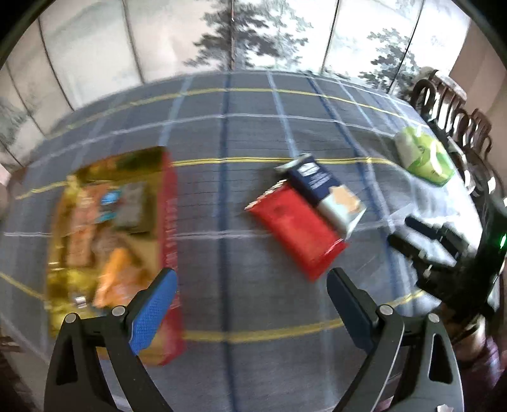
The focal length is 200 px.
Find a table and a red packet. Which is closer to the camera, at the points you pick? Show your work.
Table: at (253, 126), depth: about 29.6 cm
Red packet: at (294, 225), depth: about 20.7 cm
Comparison: 20.7 < 29.6
Closer to the camera: red packet
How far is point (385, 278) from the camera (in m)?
0.191
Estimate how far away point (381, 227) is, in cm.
22.1
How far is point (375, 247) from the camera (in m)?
0.209
